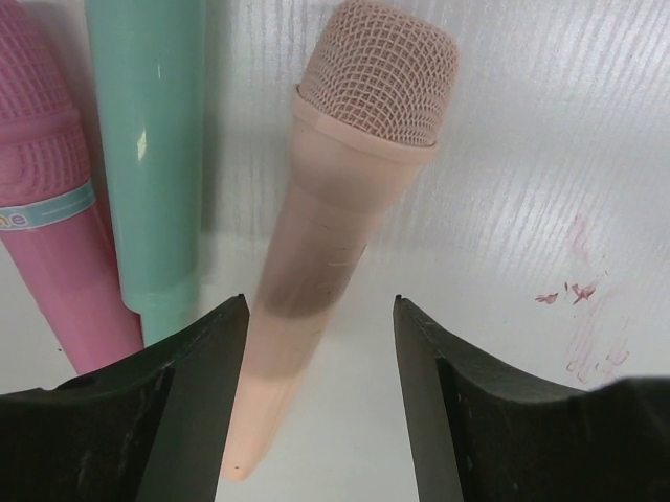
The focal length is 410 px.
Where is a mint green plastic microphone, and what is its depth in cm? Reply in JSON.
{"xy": [148, 42], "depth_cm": 11.8}
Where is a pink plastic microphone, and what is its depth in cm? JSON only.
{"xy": [54, 237], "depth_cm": 14.7}
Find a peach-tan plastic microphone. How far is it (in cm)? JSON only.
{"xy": [371, 101], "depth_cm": 11.0}
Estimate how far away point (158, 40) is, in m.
0.118
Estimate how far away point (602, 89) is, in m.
0.146
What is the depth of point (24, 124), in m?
0.128
